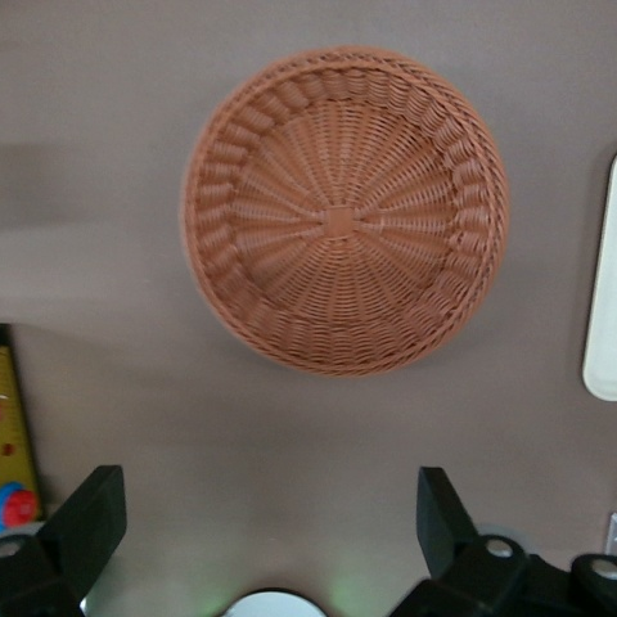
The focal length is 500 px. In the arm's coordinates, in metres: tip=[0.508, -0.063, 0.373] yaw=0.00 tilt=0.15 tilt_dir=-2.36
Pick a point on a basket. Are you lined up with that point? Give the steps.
Basket: pixel (345, 211)
Going straight down, the gripper lands at: (334, 273)
Error right in the picture: about 0.010 m
Error up in the picture: about 0.061 m
Picture right, in the arm's axes = (cos(yaw), sin(yaw)) = (cos(0.00), sin(0.00)) = (1.000, 0.000)
Picture up, in the arm's axes = (-sin(yaw), cos(yaw)) = (0.000, 1.000)
Move = error right * picture right + error up * picture up = 0.010 * (1.000, 0.000) + 0.061 * (0.000, 1.000) = (0.010, 0.061) m
Goal = tip + move = (0.508, -0.063) + (0.010, 0.061) = (0.518, -0.002) m
Length of the move = sqrt(0.010^2 + 0.061^2) = 0.062 m
Lined up (within 0.02 m)? 0.062 >= 0.02, so no
